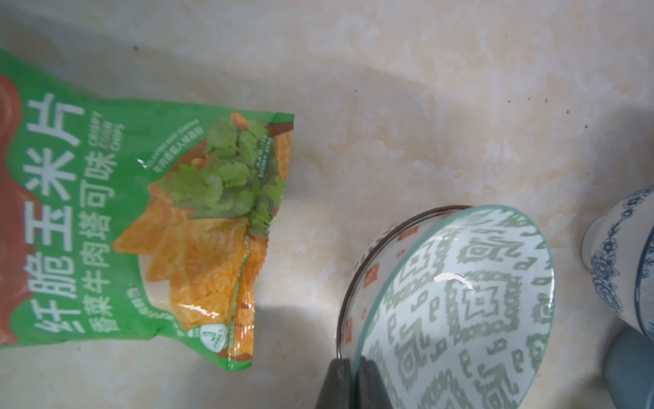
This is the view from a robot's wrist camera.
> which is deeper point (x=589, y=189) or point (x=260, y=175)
That would be point (x=589, y=189).
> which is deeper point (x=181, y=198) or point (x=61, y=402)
That would be point (x=61, y=402).
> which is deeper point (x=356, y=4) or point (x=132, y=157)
That would be point (x=356, y=4).
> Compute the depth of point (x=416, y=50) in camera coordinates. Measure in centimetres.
It's about 16.0 centimetres away.
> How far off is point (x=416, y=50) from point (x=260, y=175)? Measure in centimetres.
Roughly 12.1 centimetres.
